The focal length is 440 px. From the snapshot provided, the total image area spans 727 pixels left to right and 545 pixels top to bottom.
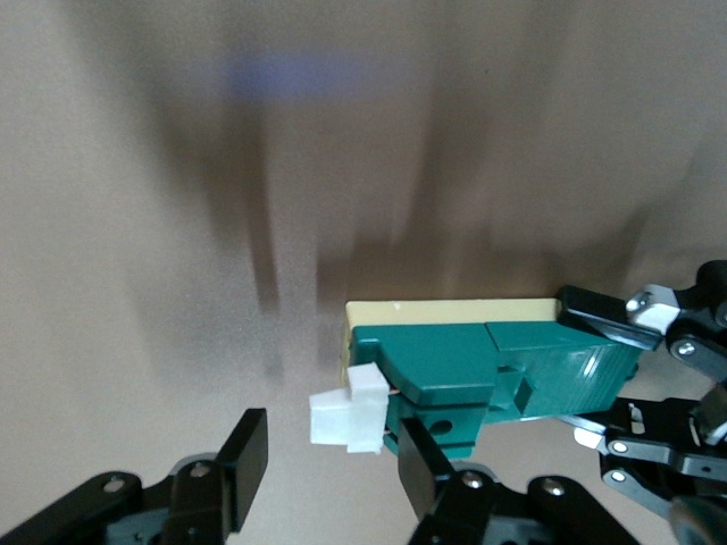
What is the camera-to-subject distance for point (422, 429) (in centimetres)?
14.1

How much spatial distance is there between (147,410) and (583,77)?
21.2 centimetres

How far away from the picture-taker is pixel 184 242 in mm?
151

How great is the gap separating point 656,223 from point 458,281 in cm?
8.5

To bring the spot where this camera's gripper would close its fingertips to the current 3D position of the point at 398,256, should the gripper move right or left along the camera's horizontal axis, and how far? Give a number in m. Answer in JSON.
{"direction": "right", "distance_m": 0.023}

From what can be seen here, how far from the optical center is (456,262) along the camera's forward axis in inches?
6.83

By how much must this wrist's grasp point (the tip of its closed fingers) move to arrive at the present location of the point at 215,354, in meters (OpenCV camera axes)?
(-0.051, -0.027, 0.015)

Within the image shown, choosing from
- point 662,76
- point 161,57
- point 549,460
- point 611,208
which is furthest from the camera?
point 549,460

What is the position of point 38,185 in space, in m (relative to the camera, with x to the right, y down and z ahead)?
(-0.101, -0.027, 0.134)

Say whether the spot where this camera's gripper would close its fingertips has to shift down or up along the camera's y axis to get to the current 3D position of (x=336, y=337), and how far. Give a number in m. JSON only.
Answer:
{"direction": "up", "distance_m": 0.033}

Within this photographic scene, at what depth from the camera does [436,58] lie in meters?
0.133

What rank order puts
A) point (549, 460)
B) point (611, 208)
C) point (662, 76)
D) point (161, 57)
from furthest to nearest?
point (549, 460)
point (611, 208)
point (662, 76)
point (161, 57)

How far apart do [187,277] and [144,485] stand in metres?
0.124

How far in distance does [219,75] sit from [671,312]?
0.173 meters

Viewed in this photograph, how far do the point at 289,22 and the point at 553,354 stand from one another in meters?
0.144

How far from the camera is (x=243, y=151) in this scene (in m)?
0.138

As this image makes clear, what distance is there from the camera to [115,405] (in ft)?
0.604

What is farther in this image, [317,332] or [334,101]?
[317,332]

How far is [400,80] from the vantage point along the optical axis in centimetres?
13.5

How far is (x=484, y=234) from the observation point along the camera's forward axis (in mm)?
169

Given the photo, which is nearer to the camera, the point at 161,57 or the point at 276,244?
the point at 161,57

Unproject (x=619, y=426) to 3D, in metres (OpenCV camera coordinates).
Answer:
(0.111, 0.067, 0.192)

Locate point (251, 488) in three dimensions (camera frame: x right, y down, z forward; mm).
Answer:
(-35, 66, 135)

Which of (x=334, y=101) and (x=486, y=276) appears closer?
(x=334, y=101)

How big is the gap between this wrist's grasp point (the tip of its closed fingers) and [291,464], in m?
0.075

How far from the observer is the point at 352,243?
0.162 m

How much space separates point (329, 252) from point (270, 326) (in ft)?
0.132
